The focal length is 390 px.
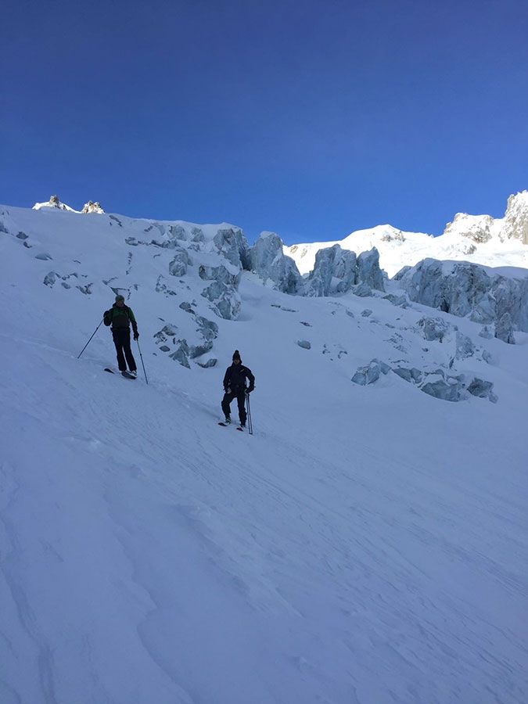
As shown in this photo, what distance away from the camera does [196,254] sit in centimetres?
3228

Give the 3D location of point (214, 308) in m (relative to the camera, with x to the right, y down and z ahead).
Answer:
(-3.38, -2.98, 26.64)

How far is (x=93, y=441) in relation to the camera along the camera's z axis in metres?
4.95

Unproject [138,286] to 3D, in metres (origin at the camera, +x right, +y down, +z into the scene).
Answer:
(-7.94, -4.14, 24.66)

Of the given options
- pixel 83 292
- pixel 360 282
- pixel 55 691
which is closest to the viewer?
pixel 55 691

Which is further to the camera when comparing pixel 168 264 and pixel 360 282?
pixel 360 282

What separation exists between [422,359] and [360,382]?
1157cm

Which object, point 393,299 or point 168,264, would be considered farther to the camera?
point 393,299

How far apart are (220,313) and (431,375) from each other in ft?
45.7

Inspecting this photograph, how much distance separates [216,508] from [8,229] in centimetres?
2871

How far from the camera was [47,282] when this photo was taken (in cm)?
2123

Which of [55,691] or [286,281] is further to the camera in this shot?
[286,281]

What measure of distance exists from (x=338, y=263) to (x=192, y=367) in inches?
2180

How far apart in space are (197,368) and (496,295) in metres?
61.6

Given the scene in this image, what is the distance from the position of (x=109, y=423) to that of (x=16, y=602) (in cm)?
422

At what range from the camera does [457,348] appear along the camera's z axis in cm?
3681

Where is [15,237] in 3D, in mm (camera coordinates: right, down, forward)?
(-16284, -7502, 25438)

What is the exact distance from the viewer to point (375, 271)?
66375 mm

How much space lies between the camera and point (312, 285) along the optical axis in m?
60.8

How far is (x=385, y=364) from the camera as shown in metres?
22.7

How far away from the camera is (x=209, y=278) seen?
2988 centimetres

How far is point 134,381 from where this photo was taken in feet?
34.2

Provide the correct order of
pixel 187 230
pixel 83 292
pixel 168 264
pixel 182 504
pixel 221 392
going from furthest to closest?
pixel 187 230 > pixel 168 264 > pixel 83 292 > pixel 221 392 > pixel 182 504
